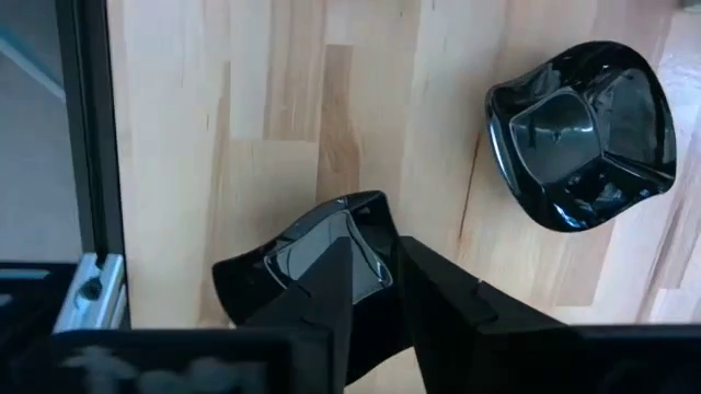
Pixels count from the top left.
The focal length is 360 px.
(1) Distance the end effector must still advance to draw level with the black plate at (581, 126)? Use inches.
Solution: 3.1in
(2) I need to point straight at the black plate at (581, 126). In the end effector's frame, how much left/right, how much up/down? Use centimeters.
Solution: right 10.2cm, up 2.7cm
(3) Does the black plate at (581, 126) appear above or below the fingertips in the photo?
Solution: above
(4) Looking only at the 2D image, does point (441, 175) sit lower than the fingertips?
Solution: no
